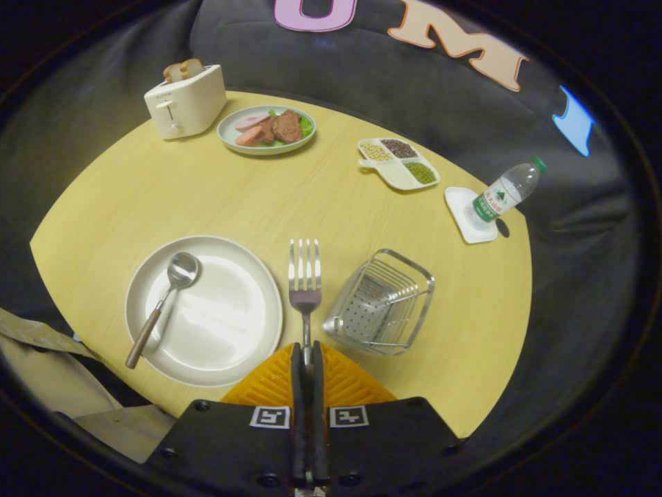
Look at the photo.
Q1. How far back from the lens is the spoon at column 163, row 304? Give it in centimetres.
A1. around 22.2 cm

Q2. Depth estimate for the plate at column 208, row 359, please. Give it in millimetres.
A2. around 214 mm

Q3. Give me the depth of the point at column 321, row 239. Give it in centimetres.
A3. around 32.2 cm

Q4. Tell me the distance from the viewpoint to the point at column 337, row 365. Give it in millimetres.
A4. around 107 mm

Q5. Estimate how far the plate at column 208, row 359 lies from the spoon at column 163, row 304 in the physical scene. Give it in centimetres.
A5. around 10.0 cm

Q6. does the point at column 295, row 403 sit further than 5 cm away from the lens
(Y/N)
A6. Y

